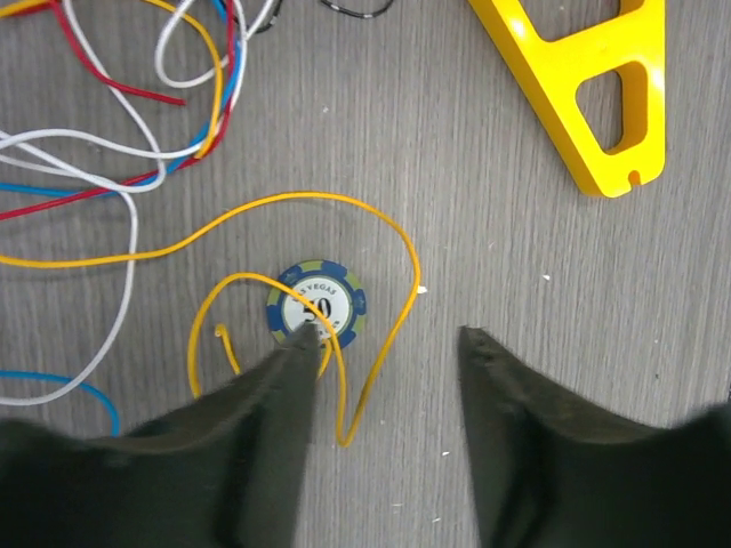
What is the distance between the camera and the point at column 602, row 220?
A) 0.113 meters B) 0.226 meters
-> B
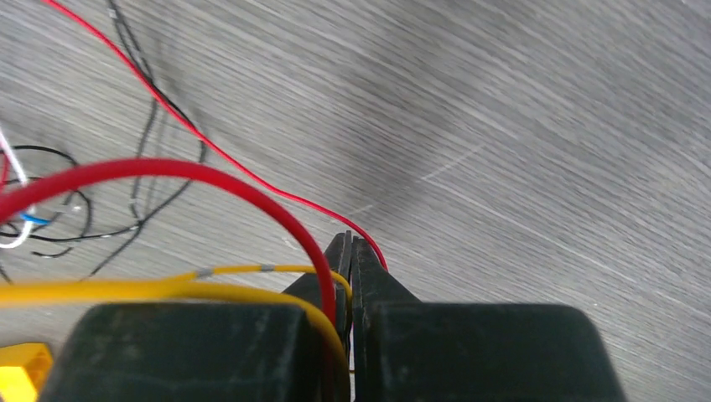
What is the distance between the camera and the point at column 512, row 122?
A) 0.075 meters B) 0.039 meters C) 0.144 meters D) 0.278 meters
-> C
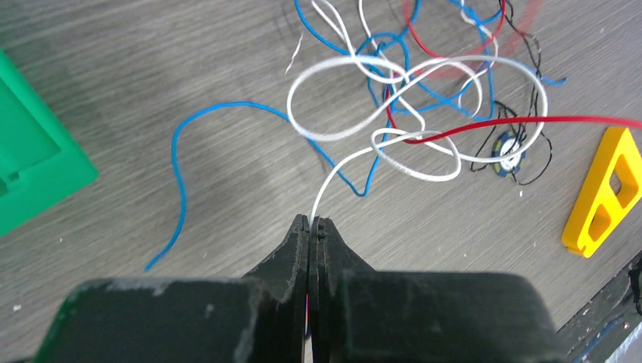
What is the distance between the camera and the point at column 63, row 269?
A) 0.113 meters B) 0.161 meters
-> B
